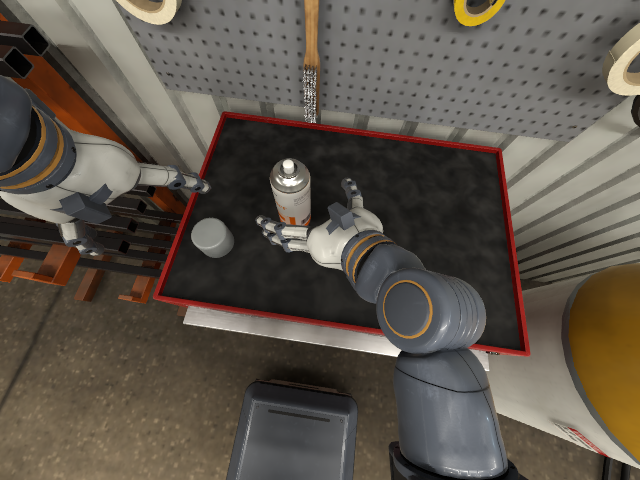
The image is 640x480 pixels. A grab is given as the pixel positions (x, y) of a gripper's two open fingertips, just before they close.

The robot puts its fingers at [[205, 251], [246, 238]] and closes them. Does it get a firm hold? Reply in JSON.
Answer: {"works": false, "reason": "finger_hits_object"}

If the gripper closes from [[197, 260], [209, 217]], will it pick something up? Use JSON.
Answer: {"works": true}

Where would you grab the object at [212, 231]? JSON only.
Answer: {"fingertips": [[197, 254], [232, 225]]}

